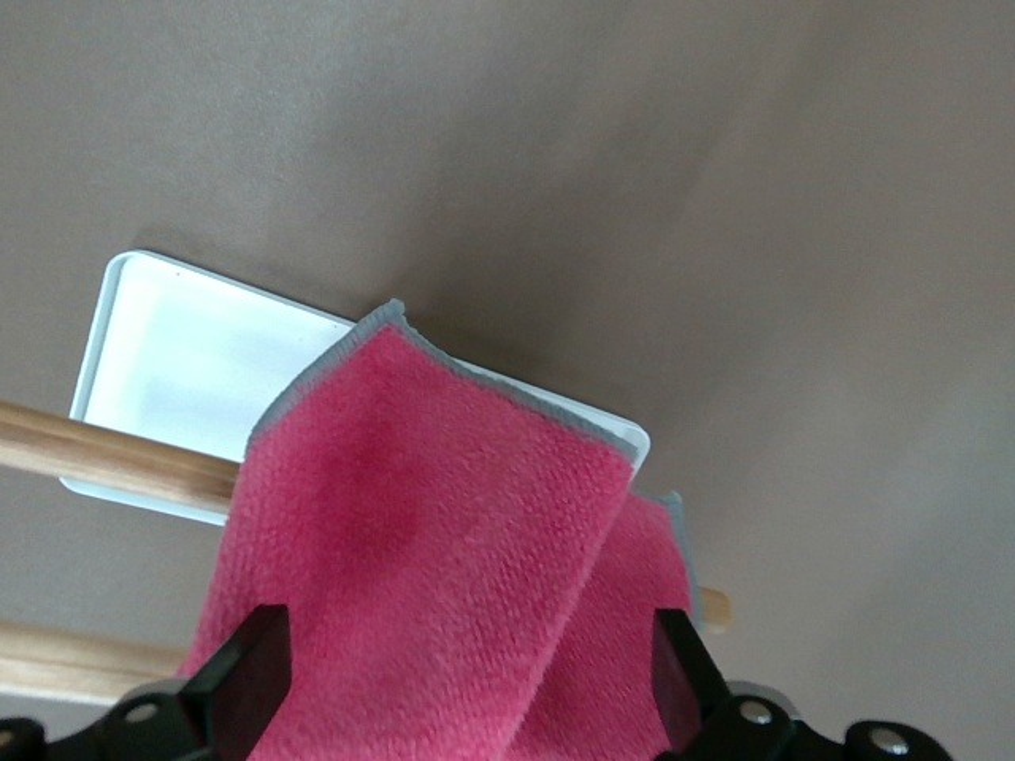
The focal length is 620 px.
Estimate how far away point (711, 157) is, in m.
0.266
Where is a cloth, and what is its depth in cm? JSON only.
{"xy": [470, 569], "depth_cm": 14.6}
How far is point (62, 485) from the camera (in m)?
0.261
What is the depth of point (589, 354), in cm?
28.8
